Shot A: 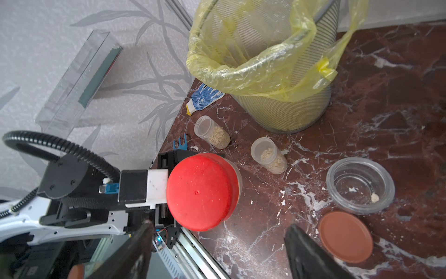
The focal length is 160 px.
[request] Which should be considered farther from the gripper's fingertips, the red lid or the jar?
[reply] The jar.
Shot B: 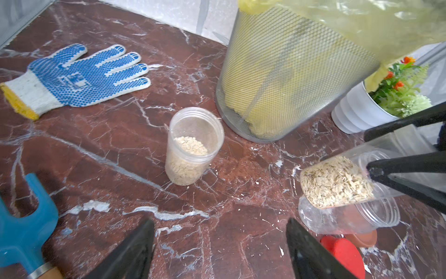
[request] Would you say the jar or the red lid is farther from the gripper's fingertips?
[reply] The red lid.
